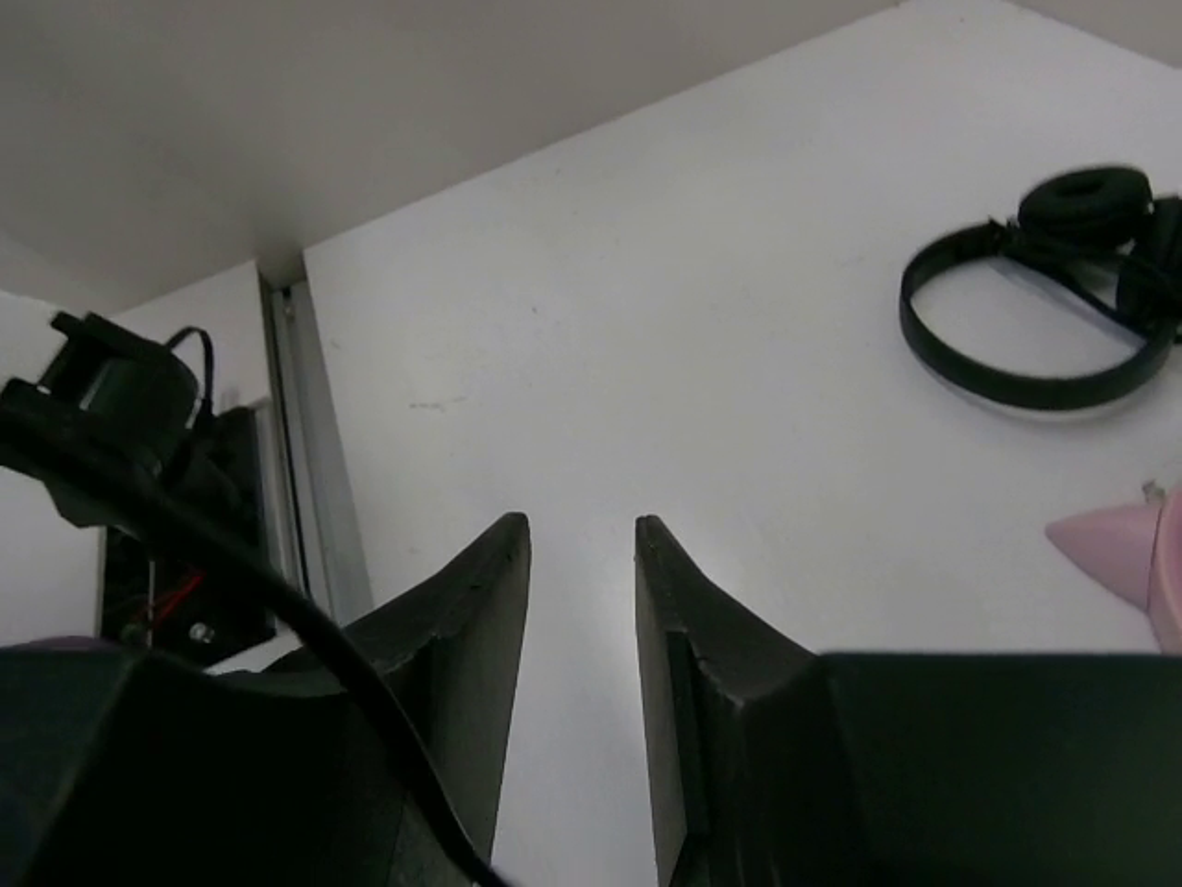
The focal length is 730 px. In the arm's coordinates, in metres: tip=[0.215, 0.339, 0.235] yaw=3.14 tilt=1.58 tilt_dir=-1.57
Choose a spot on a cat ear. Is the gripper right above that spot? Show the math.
Cat ear: pixel (1105, 544)
Spot straight below the gripper: (699, 807)
Gap right in the image ≈ 0.197 m
Gap up in the image ≈ 0.097 m
Image right, in the arm's axes = (cos(yaw), sin(yaw)) = (cos(3.14), sin(3.14)) = (-1.000, 0.002)
Image up, in the arm's axes = (-sin(yaw), cos(yaw)) = (-0.002, -1.000)
Move = gap right × image right + gap up × image up = 0.197 × (-1.000, 0.002) + 0.097 × (-0.002, -1.000) = (-0.197, -0.097) m
Goal = tip + move = (0.215, 0.339) + (-0.197, -0.097) = (0.018, 0.242) m
Distance to move = √((-0.197)² + (-0.097)²) = 0.220 m
Lined up (within 0.02 m)? 0.220 ≥ 0.02, so no
